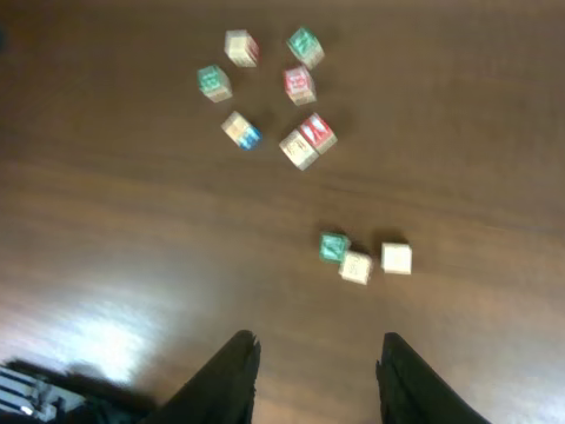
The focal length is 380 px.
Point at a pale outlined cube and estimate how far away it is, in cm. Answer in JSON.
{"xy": [297, 147], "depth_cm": 47.8}
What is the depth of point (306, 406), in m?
0.473
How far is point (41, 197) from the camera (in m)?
0.612
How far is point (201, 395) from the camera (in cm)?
6.2
